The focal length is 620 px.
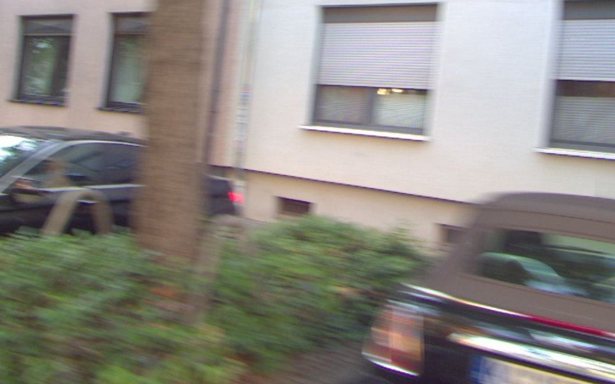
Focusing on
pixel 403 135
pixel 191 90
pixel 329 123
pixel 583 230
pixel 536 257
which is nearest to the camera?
pixel 583 230

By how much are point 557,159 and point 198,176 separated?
5.79 m

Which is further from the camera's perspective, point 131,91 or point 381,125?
point 131,91

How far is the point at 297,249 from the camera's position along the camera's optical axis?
591 cm

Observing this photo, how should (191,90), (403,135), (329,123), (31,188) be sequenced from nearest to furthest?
1. (191,90)
2. (31,188)
3. (403,135)
4. (329,123)

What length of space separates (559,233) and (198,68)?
2032mm

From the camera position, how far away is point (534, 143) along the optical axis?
7995 mm

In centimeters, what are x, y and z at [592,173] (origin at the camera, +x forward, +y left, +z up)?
(762, -356, 22)

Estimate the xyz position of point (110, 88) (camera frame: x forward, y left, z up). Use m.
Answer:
(12.78, 4.09, 2.09)

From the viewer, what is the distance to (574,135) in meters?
7.95

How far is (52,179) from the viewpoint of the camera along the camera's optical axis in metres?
5.65

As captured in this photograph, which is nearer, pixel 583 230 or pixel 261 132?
pixel 583 230

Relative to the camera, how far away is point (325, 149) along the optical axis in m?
9.73

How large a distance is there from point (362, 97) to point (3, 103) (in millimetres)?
9383

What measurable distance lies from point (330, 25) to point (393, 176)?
265 cm

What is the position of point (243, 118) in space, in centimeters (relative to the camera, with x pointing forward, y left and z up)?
(1043, 108, 121)

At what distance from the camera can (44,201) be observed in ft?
16.5

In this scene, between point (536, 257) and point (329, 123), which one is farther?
point (329, 123)

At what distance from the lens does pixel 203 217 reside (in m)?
3.68

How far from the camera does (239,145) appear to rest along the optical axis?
34.0ft

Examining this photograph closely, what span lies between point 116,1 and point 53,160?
7.84 meters

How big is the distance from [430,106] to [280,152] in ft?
8.61

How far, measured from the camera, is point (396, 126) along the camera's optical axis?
9.21 m
